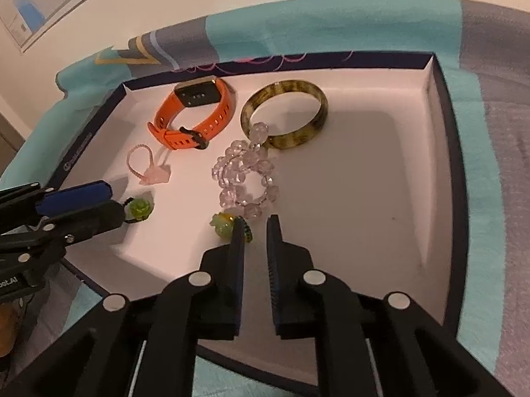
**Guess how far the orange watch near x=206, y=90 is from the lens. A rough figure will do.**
Measured from the camera, the orange watch near x=206, y=90 is 22 centimeters away.

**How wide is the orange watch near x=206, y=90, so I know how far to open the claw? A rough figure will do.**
A grasp on the orange watch near x=206, y=90 requires a jaw opening of about 7 centimeters.

